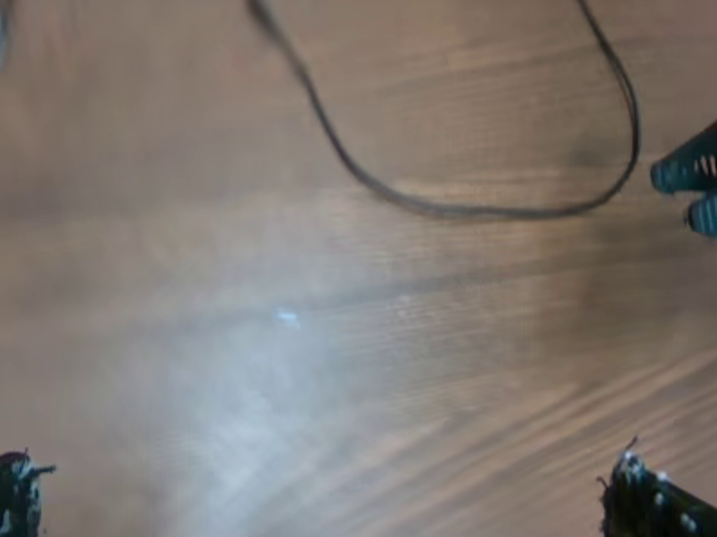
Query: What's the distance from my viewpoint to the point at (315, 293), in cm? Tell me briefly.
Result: Relative to the camera, the point at (315, 293) sits at a depth of 36.8cm.
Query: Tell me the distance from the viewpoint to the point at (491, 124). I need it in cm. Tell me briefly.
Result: The camera is separated from the point at (491, 124) by 46.0cm.
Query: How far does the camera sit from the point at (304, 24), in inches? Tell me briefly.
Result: In this image, the depth of the point at (304, 24) is roughly 17.4in.
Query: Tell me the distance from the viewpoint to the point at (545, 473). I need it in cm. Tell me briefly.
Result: Seen from the camera, the point at (545, 473) lies at a depth of 37.3cm.
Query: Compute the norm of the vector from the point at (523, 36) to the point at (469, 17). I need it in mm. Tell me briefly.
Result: The vector from the point at (523, 36) to the point at (469, 17) has a length of 50mm.
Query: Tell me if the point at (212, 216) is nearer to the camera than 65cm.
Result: yes
